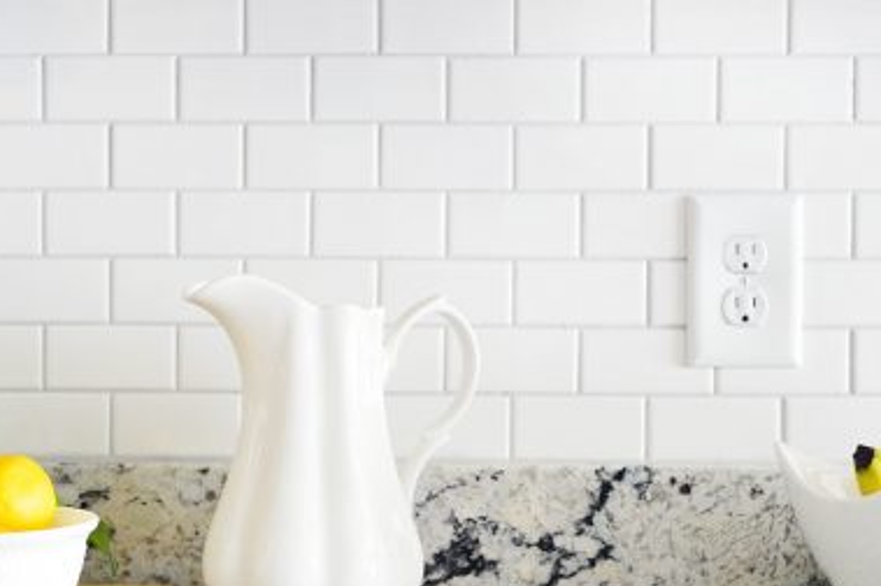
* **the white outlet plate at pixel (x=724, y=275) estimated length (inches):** 5.0
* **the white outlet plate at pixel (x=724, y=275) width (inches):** 3.4
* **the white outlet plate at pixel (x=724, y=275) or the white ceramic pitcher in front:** white ceramic pitcher
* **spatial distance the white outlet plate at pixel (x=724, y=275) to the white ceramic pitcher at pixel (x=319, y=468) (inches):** 14.7
